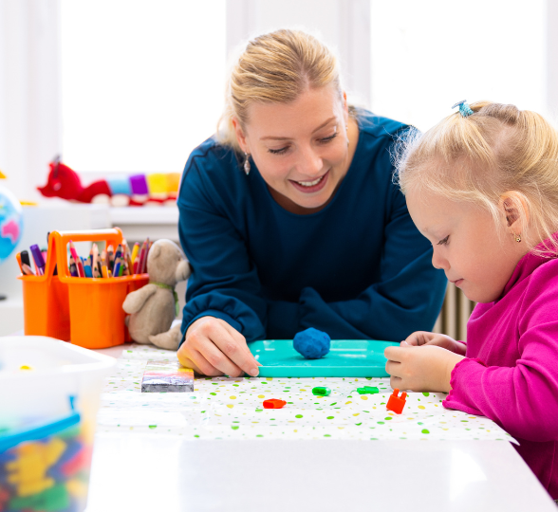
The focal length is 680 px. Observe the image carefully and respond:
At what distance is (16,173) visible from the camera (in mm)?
2286

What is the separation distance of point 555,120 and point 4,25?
1.99 meters

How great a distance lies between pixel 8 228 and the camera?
149 cm

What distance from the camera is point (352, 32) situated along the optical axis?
2.27 m

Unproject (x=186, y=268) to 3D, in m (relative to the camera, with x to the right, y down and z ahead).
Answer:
(-0.16, 0.02, 1.21)

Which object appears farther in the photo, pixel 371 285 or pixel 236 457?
pixel 371 285

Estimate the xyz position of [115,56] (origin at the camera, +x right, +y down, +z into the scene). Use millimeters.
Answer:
(-563, -688, 2342)

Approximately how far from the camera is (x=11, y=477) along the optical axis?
1.53 ft

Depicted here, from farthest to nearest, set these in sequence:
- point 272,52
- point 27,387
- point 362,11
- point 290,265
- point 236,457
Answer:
point 362,11
point 290,265
point 272,52
point 236,457
point 27,387

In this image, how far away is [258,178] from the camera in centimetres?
125

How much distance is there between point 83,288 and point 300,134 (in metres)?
0.43

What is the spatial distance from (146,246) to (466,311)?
4.02 ft

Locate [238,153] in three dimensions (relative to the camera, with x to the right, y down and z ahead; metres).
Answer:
(-0.07, -0.19, 1.26)

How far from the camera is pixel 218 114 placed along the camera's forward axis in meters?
2.35

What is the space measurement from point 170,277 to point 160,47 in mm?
1389

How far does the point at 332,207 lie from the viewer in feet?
4.06

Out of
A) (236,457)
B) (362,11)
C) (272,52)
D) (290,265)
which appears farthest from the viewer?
(362,11)

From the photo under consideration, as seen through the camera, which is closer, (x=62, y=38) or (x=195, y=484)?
(x=195, y=484)

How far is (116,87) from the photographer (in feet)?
7.72

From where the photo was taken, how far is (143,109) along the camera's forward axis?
2.36 metres

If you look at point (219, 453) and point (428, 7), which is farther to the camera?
point (428, 7)

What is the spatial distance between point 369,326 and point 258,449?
0.57 metres

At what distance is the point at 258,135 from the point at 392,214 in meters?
0.30
